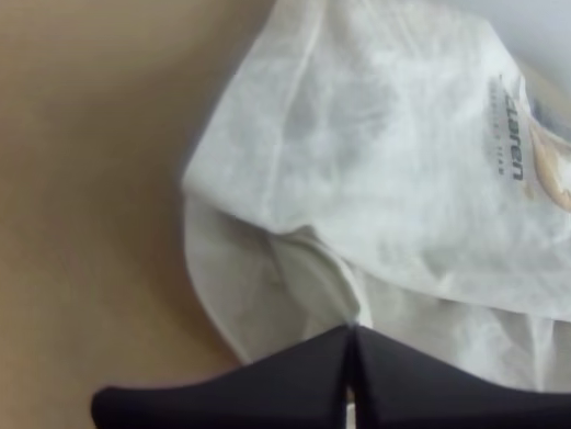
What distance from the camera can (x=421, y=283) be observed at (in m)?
0.142

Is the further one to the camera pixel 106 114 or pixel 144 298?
pixel 106 114

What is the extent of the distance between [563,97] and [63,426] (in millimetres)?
489

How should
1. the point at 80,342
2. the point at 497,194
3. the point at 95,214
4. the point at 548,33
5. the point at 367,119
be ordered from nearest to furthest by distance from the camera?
the point at 80,342 → the point at 95,214 → the point at 367,119 → the point at 497,194 → the point at 548,33

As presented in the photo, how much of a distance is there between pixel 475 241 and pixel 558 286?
0.064m

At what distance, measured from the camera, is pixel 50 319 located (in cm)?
11.9

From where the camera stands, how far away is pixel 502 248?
17.0 cm

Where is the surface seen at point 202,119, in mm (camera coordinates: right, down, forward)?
(-40, -45, 172)

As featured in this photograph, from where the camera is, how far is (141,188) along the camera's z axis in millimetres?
151

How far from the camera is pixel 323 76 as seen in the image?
0.540 feet

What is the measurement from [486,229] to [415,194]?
46 mm

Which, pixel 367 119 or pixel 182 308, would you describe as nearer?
pixel 182 308

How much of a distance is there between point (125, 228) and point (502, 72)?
25.8 cm

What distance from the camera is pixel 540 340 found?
15.2cm

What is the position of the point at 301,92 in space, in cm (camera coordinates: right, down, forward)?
(0.6, -5.3, 15.8)

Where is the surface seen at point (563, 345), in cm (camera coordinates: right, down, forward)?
(15.4, 7.3, 16.0)

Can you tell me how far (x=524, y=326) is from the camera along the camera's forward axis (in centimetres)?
15.2

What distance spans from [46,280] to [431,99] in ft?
0.666

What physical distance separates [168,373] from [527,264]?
180mm

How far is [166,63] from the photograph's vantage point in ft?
0.593

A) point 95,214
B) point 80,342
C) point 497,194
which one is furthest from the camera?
point 497,194

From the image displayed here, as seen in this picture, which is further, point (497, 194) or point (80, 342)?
point (497, 194)

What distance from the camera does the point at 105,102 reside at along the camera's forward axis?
0.162 meters
